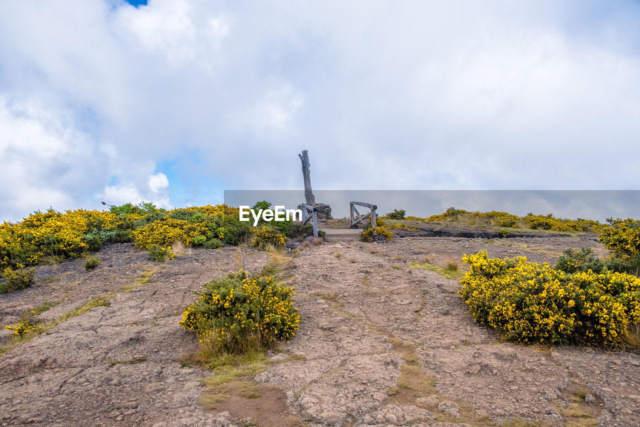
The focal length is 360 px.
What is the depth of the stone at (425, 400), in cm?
362.2
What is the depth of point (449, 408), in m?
3.482
